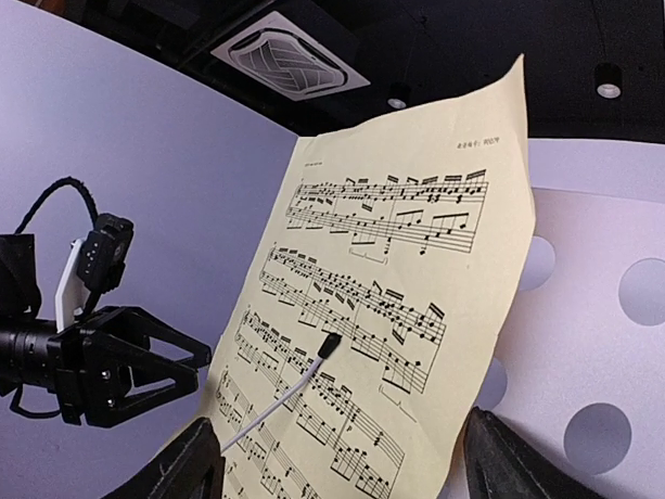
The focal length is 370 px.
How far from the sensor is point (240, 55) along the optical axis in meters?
2.558

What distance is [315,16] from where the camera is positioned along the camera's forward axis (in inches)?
87.41

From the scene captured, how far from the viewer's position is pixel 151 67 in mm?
536

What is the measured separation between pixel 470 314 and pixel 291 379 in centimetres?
10.8

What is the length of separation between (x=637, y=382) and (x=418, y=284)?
0.268 feet

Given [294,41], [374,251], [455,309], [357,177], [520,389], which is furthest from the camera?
[294,41]

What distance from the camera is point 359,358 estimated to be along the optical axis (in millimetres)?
147

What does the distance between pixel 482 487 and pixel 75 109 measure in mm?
658

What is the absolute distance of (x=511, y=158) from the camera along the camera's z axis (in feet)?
0.355

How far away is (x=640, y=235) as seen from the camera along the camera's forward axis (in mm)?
79

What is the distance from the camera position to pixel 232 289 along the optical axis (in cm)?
72.8

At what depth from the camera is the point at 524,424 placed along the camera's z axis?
87 mm

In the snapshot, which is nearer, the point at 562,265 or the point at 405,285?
the point at 562,265

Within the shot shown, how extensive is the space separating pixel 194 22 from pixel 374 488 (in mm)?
3353

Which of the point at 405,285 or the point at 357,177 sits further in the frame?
the point at 357,177

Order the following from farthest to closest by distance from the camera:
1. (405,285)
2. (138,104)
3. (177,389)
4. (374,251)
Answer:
(138,104) > (177,389) > (374,251) > (405,285)

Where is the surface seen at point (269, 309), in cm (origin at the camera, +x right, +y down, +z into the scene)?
(-3.9, 3.7, 22.4)

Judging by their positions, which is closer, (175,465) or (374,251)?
(175,465)

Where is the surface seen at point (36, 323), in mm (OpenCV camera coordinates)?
(-235, 59, 224)

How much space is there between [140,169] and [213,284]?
10.26 inches

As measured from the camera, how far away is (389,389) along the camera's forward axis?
0.127 m

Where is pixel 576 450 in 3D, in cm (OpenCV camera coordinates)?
(6.3, 5.3, 7.2)

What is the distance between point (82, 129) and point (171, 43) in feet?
9.839
